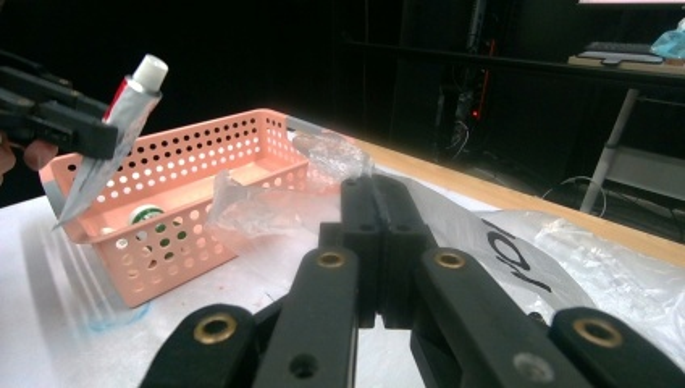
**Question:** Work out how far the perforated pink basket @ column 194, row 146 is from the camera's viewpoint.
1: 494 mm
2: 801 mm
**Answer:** 1: 494 mm

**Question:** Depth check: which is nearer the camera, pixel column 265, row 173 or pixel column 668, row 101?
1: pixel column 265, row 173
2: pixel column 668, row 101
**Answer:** 1: pixel column 265, row 173

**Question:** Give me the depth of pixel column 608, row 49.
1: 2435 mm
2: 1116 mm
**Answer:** 2: 1116 mm

